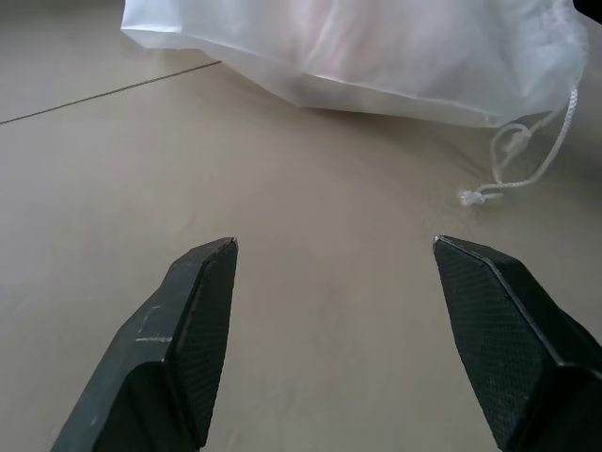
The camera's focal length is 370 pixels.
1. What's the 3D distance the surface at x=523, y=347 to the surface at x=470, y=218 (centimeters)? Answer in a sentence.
The surface at x=523, y=347 and the surface at x=470, y=218 are 17 centimeters apart.
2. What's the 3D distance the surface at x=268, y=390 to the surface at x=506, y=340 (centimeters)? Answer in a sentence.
The surface at x=268, y=390 and the surface at x=506, y=340 are 9 centimeters apart.
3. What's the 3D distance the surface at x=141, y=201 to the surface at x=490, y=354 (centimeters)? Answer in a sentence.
The surface at x=141, y=201 and the surface at x=490, y=354 are 16 centimeters apart.
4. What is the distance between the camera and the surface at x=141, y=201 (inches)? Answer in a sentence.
The estimated depth of the surface at x=141, y=201 from the camera is 7 inches.
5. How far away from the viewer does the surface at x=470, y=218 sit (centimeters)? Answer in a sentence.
The depth of the surface at x=470, y=218 is 22 centimeters.
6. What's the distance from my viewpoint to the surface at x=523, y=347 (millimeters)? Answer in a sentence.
The depth of the surface at x=523, y=347 is 63 millimeters.
